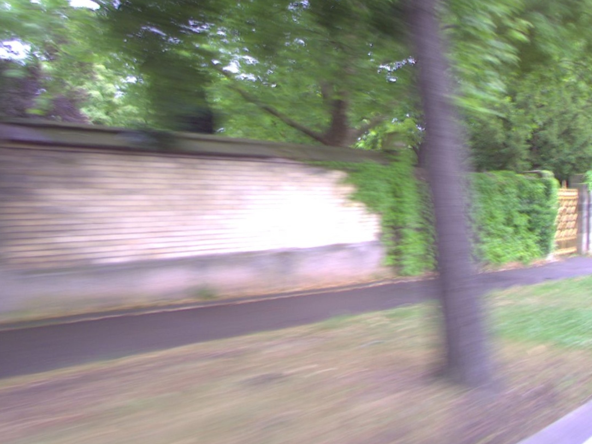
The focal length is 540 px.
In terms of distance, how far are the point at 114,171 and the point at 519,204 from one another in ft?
42.7

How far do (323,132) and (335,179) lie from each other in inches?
137

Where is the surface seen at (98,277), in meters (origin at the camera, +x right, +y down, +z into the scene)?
(-2.73, 0.74, 7.29)

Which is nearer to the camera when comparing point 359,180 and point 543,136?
point 359,180

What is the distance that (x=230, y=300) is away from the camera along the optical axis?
8.55 metres

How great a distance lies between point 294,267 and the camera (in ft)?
33.2

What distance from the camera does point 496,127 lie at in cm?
2226

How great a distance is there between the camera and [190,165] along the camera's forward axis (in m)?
8.47

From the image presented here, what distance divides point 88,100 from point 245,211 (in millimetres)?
7510

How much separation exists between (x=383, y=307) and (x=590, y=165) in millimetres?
17041

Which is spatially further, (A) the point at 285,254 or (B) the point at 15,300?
(A) the point at 285,254

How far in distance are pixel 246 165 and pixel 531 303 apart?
4.91 meters

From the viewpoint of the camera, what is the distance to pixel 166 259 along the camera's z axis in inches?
320

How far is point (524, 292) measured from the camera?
10.1 metres

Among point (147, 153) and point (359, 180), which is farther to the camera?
point (359, 180)

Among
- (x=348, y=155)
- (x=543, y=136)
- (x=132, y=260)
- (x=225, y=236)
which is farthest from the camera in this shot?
(x=543, y=136)

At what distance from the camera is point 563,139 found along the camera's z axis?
22.2 meters

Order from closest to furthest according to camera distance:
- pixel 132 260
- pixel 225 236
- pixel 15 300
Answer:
pixel 15 300, pixel 132 260, pixel 225 236

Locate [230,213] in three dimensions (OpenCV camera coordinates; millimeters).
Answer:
(-1115, -138, 9107)

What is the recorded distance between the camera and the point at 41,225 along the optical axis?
6.79 meters

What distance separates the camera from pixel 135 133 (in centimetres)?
762

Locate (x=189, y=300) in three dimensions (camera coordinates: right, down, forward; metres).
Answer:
(-1.64, 1.14, 8.15)

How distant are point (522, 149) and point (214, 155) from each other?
16.6 m
